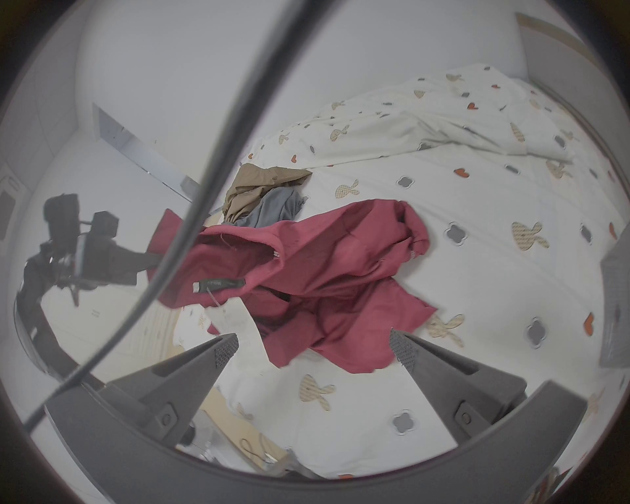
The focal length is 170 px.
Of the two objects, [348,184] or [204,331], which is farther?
[204,331]

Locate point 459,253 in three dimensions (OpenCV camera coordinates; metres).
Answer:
(0.266, 0.003, 0.255)

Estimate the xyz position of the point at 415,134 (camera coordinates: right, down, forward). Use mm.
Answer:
(289, -338, 385)

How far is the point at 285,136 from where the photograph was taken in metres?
0.828

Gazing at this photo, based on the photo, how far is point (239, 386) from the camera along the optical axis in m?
0.382

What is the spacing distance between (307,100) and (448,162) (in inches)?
34.62

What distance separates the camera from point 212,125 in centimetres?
103.4

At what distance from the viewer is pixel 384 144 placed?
1.495 ft

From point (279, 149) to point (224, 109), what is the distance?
0.640 m

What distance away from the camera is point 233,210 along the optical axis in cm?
54.9

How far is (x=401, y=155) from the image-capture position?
43.7cm

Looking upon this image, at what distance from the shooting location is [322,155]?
0.634 meters

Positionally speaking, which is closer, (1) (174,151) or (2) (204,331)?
(2) (204,331)

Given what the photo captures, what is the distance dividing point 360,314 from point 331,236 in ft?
0.444

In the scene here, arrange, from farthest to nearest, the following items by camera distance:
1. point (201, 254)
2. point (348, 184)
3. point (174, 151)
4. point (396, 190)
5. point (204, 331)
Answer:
point (174, 151) → point (204, 331) → point (348, 184) → point (396, 190) → point (201, 254)

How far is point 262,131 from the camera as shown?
1.033m

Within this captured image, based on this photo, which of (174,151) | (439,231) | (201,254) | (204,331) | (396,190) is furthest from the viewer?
(174,151)

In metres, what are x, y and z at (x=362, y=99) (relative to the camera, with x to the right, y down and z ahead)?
(0.231, -0.740, 0.640)

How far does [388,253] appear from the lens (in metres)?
0.268

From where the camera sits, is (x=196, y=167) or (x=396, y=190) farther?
(x=196, y=167)

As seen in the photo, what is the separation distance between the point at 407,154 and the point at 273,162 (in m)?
0.680

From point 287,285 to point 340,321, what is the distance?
0.397ft

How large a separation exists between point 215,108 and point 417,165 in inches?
54.27
